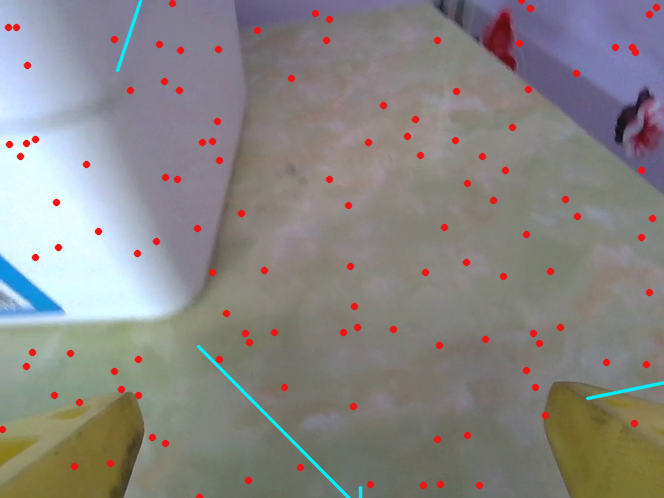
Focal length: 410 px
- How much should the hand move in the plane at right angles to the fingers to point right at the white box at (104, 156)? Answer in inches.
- Left by 2.5 inches; up by 2.0 inches.
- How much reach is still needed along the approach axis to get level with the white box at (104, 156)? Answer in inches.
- 1.4 inches.
